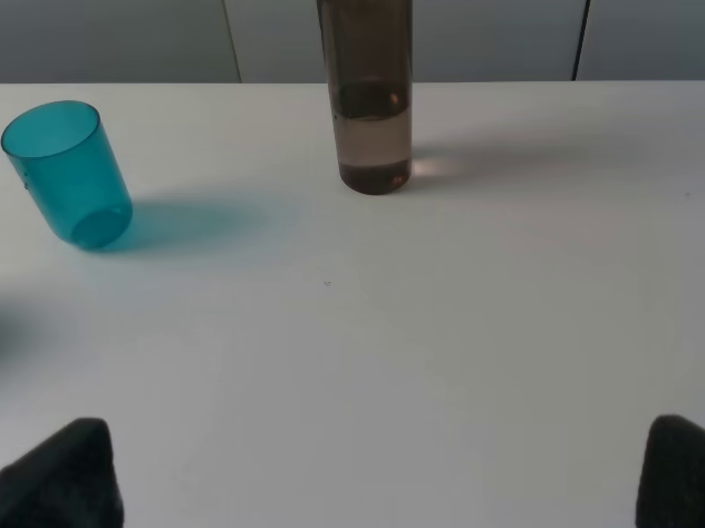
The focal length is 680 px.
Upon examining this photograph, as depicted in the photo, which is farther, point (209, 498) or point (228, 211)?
point (228, 211)

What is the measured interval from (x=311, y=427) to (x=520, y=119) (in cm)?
35.3

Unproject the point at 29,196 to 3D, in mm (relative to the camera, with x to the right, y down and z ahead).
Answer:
(-270, -56, 575)

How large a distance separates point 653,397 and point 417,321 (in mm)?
154

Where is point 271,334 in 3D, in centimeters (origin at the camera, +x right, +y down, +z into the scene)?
(-5.6, 4.9, 46.9)

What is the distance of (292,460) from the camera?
40.4 cm

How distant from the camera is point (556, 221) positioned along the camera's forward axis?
531mm

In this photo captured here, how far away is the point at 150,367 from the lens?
45.7cm

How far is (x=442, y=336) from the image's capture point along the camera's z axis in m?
0.46

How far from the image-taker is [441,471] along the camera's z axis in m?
0.39

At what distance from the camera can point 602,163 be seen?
575 mm

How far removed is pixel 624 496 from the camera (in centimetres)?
37.7

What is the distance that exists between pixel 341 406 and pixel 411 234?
0.521 ft

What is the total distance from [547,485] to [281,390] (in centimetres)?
17.0

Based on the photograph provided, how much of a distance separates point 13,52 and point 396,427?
2.307 ft

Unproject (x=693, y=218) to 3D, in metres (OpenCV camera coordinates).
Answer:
(0.263, -0.035, 0.528)

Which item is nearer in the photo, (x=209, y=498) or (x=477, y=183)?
(x=209, y=498)

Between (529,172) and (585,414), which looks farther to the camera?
(529,172)

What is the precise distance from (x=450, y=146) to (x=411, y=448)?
0.29m

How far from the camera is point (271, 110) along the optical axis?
0.64m

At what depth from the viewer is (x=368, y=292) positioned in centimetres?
49.0
